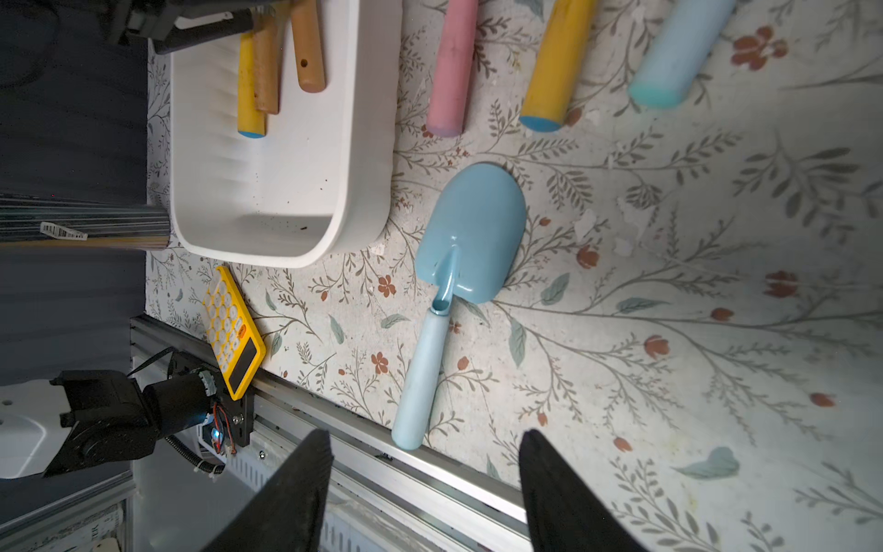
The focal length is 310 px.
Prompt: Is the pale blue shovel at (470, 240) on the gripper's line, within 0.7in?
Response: No.

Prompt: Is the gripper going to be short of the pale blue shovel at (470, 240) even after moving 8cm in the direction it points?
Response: Yes.

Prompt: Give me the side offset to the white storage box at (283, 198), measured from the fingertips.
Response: Left 0.154m.

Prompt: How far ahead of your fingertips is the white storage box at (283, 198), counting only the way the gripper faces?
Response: 0.260m.

